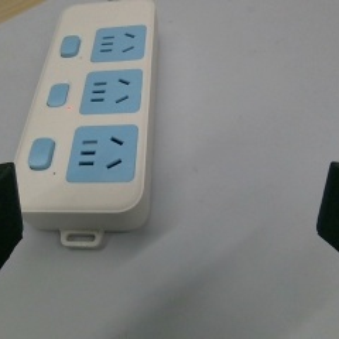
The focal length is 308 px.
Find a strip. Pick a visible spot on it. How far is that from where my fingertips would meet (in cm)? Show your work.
Where the fingertips would meet: pixel (174, 174), depth ≈ 11.2 cm
Strip: pixel (91, 123), depth ≈ 16.6 cm
Ahead = object depth − fingertip depth = 16.6 − 11.2 = 5.4 cm
Right of the fingertips ≈ -4.0 cm
Down from the fingertips ≈ -2.7 cm
Straight-line distance = √(ahead² + right² + down²) = √(5.4² + (-4.0)² + (-2.7)²) = 7.2 cm
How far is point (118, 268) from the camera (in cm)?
15.4
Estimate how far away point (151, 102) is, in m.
0.18
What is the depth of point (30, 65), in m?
0.24
